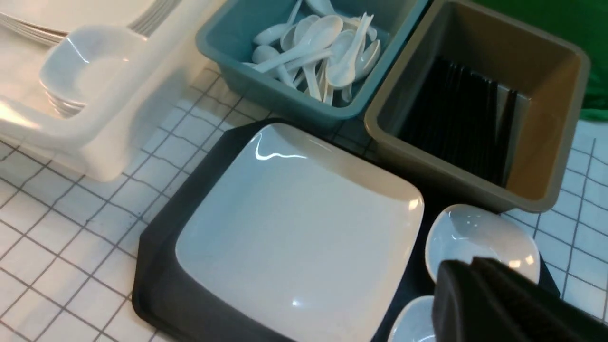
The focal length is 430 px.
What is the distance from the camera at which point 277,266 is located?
19.25 inches

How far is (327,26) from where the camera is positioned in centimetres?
61.4

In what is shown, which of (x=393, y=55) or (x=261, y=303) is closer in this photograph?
(x=261, y=303)

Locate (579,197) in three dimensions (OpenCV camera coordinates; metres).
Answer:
(0.368, 0.026, 0.596)

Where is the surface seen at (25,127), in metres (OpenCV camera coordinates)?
(-0.265, -0.048, 0.401)

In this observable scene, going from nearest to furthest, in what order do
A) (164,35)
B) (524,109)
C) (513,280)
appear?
(513,280), (164,35), (524,109)

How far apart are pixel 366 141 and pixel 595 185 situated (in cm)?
32.9

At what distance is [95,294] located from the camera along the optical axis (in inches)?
17.92

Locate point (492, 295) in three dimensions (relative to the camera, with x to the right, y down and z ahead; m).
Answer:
(0.037, 0.024, 0.090)

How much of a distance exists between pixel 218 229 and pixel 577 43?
1.832 feet

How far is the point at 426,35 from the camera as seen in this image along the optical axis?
1.959ft

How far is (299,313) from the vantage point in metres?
0.465

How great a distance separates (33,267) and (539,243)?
596 millimetres

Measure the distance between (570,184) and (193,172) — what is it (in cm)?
51.2

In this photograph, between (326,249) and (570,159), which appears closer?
(326,249)

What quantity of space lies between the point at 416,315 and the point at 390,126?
251 millimetres

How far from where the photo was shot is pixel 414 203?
0.531 m

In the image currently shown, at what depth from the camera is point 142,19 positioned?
58.6 centimetres

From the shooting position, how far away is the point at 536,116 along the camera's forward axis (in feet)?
2.087

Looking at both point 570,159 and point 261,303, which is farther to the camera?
point 570,159

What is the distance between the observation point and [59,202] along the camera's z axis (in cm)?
50.4

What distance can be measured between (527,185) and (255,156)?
1.118 ft

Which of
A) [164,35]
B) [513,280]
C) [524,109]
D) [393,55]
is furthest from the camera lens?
[524,109]
